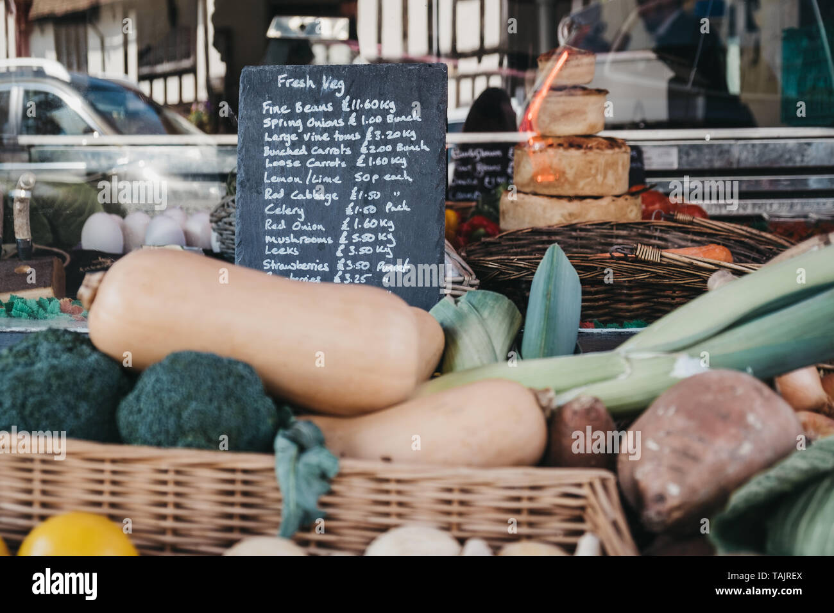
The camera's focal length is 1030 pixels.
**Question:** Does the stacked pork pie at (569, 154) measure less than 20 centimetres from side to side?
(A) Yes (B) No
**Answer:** A

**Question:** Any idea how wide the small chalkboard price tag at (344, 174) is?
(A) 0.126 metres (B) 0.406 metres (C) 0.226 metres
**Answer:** C

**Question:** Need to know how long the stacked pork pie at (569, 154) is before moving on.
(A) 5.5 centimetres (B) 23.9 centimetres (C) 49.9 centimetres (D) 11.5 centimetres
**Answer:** B

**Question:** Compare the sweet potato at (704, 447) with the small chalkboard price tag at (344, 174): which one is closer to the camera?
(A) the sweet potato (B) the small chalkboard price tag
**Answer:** A

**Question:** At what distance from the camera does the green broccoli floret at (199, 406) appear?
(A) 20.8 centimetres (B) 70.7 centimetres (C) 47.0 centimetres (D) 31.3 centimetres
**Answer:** B

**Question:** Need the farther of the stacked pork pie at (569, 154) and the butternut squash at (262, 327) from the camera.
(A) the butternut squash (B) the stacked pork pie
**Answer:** B

